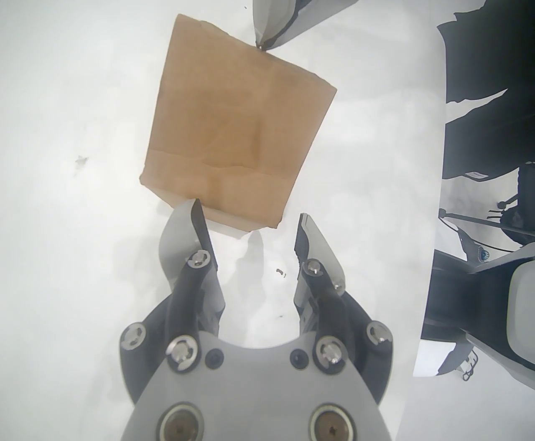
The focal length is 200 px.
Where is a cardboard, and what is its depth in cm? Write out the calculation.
Pixel: (238, 117)
Edge pixels: (157, 100), (302, 163)
Apparent size = √((302 − 157)² + (163 − 100)²) = 158 px
True size ≈ 8.5 cm
Depth = focal length × true size / apparent size = 200 × 8.5 / 158 = 10.8 cm
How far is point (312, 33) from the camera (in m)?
0.248
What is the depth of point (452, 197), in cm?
125.6
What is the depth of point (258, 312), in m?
0.194
